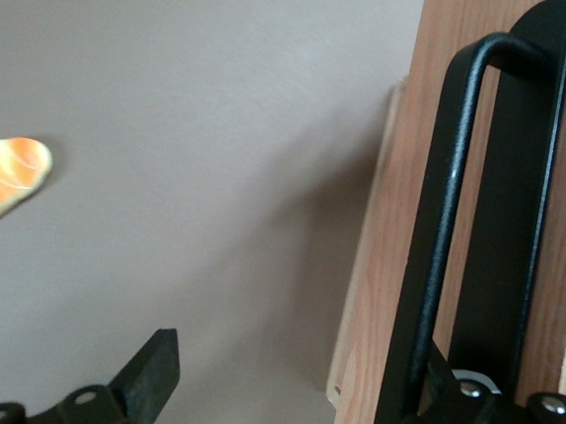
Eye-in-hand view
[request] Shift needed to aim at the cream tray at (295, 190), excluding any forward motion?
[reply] The camera can't see the cream tray from here.
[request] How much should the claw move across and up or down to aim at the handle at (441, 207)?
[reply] right by 51 millimeters / up by 54 millimeters
